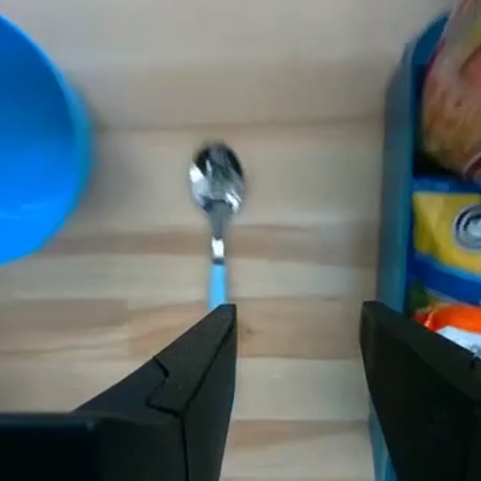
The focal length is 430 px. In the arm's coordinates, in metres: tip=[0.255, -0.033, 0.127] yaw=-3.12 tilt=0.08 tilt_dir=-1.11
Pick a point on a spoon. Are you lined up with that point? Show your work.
Spoon: at (217, 201)
Going straight down, the gripper lands at: (287, 206)
Offset right in the image ≈ -0.040 m
Offset up in the image ≈ 0.005 m
Image right, in the arm's axes = (cos(yaw), sin(yaw)) = (cos(-3.12), sin(-3.12)) = (-1.000, -0.022)
Image up, in the arm's axes = (-sin(yaw), cos(yaw)) = (0.022, -1.000)
Move = offset right × image right + offset up × image up = -0.040 × (-1.000, -0.022) + 0.005 × (0.022, -1.000) = (0.040, -0.004) m
New position = tip + move = (0.255, -0.033) + (0.040, -0.004) = (0.295, -0.037) m
Distance to move = √(0.040² + (-0.004)²) = 0.040 m
Lined up (within 0.02 m)? 0.040 ≥ 0.02, so no
